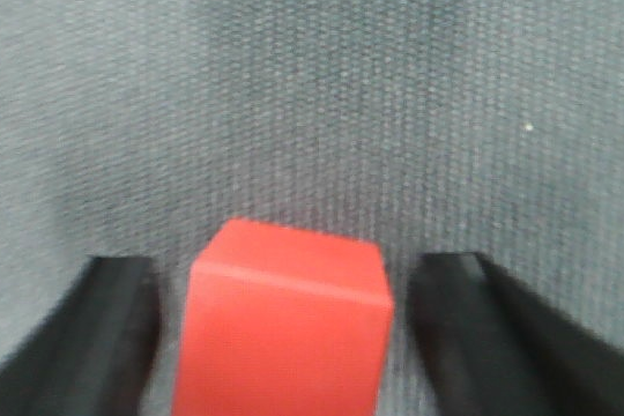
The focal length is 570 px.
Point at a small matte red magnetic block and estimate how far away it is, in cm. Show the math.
Location: (287, 320)
Edges: (183, 323), (385, 349)
Apparent size = √((385 - 183)² + (349 - 323)²) = 204 px
Actual size ≈ 3.3 cm
Depth = focal length × actual size / apparent size = 570 × 3.3 / 204 = 9.2 cm
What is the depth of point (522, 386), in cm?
7.4
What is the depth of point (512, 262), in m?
0.121
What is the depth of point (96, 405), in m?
0.072
